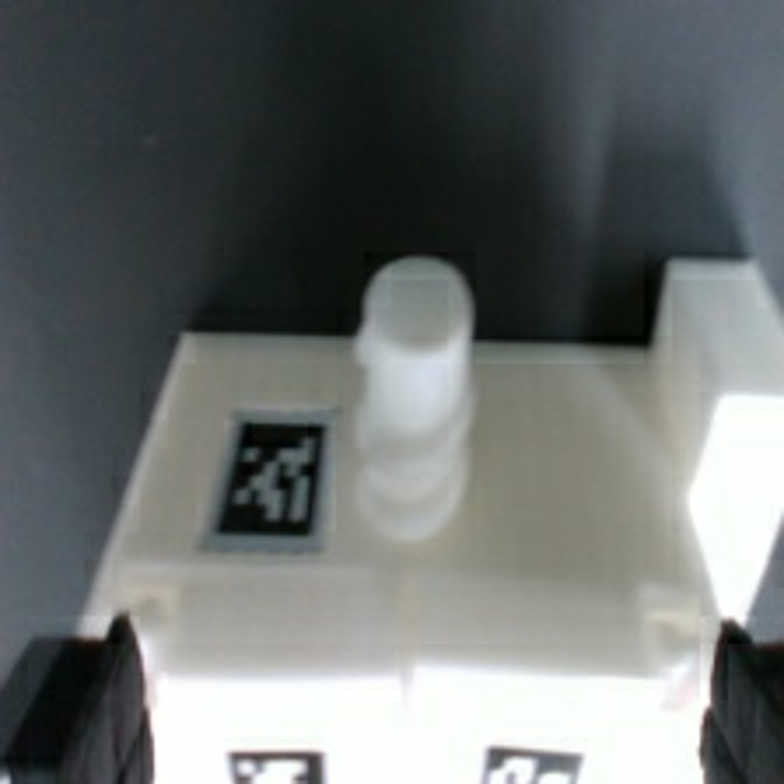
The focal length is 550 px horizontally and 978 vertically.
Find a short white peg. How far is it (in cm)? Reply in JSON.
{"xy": [414, 351], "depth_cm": 9.9}
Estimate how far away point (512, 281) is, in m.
0.137
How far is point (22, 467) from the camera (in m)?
0.163
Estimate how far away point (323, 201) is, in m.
0.131
